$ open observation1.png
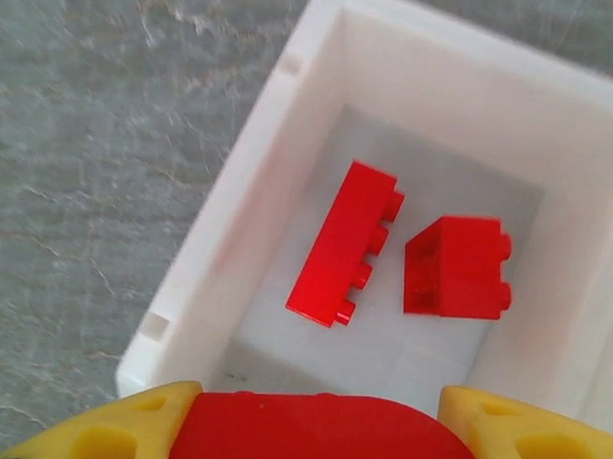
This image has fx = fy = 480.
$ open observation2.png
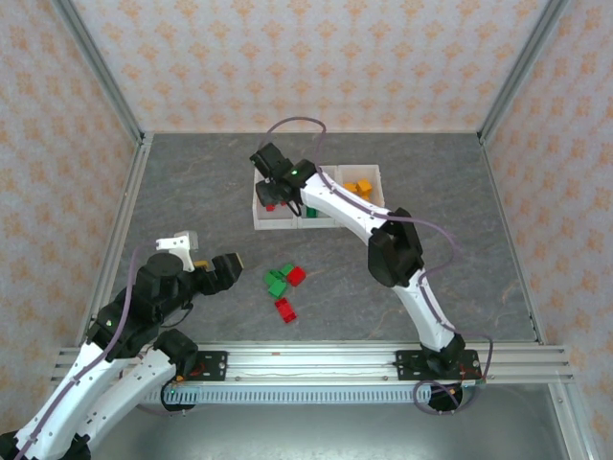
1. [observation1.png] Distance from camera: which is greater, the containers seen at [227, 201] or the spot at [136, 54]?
spot at [136, 54]
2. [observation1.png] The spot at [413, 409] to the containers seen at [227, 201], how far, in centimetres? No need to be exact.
9
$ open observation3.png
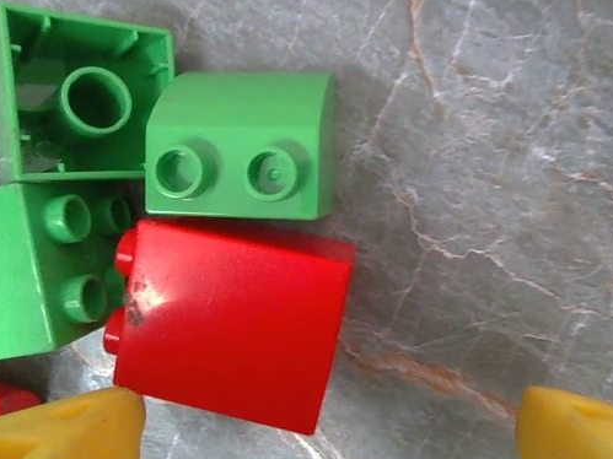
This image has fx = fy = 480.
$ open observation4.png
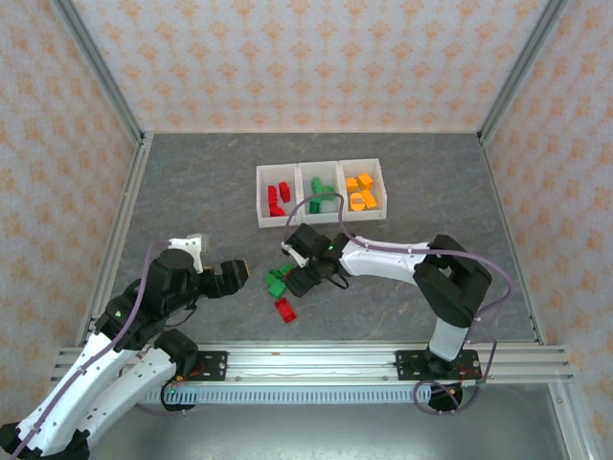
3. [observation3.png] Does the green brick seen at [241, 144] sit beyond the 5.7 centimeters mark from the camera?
yes
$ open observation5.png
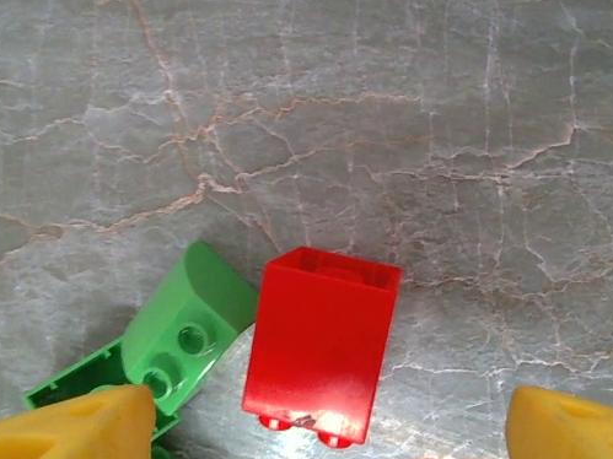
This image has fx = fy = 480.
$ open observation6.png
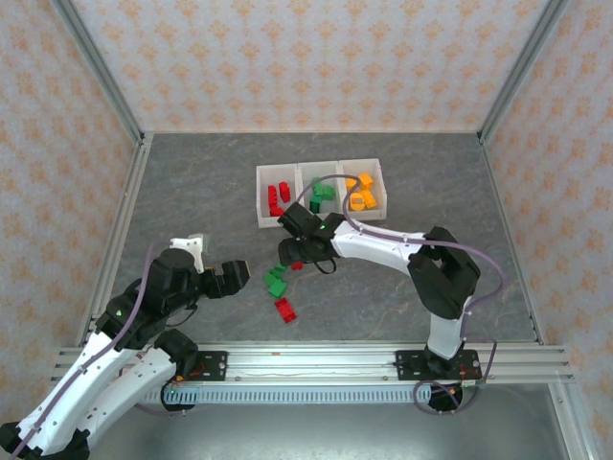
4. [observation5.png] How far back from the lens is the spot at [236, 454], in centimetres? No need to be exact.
16
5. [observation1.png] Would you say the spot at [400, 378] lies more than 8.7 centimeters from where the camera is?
yes
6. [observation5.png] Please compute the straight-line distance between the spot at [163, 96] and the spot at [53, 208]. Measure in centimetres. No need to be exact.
6
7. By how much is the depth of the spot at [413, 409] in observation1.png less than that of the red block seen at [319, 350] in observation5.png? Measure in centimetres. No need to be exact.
3
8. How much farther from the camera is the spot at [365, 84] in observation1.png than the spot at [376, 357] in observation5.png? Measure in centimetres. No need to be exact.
9
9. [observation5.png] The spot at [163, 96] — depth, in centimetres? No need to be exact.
15
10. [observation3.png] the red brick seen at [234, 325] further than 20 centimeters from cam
no
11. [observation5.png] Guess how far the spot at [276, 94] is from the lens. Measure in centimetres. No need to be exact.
14
